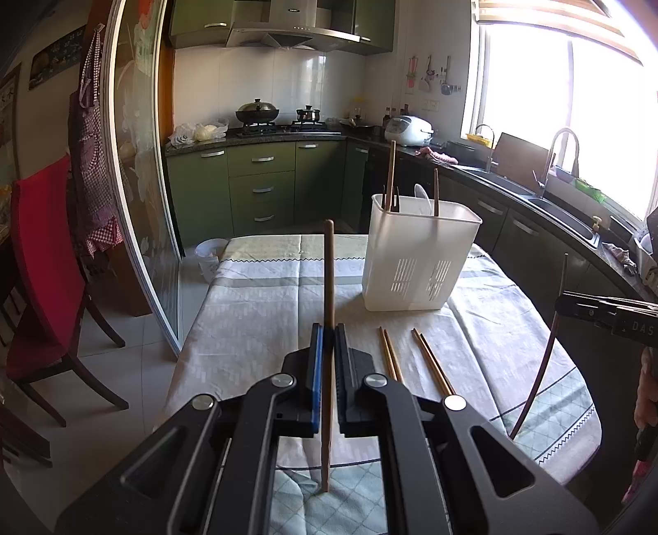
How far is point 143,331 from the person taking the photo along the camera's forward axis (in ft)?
3.516

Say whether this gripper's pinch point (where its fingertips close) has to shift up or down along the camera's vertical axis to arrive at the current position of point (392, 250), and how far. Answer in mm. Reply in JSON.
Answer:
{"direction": "up", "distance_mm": 58}

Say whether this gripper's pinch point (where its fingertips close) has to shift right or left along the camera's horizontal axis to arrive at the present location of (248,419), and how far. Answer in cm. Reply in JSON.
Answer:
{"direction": "left", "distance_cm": 2.2}

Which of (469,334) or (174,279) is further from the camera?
(174,279)

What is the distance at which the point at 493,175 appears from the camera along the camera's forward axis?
1.129 m

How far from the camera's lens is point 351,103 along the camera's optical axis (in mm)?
2028

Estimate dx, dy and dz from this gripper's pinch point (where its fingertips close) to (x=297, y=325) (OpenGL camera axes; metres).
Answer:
(-0.040, -0.039, -0.200)

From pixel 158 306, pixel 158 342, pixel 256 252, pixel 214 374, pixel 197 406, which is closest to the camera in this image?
pixel 197 406

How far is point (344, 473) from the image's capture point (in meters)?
0.179

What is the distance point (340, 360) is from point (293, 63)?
7.669 ft

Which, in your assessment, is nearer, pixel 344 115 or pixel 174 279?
pixel 174 279

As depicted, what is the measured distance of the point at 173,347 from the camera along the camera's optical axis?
92.8cm

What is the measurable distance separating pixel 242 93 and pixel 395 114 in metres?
1.266

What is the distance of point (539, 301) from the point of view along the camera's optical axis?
0.705m

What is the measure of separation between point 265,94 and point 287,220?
1099 mm

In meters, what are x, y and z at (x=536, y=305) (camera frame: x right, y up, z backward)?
(0.803, -0.136, -0.719)

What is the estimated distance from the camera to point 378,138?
5.141 feet

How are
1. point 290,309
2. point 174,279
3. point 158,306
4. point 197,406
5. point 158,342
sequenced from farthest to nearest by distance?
point 174,279, point 158,342, point 158,306, point 290,309, point 197,406

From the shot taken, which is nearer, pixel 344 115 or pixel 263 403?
pixel 263 403

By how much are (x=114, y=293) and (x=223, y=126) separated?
4.559 feet

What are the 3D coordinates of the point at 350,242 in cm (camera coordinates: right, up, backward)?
(4.7, 5.6, -52.0)

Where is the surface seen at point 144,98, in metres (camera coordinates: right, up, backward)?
(-0.859, 0.805, -0.740)

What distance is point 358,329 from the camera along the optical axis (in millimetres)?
332

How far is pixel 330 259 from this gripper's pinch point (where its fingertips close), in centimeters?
4.1

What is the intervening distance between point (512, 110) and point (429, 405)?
183.4cm

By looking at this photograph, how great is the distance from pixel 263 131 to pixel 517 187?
65.13 inches

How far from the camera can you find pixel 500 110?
1.115 metres
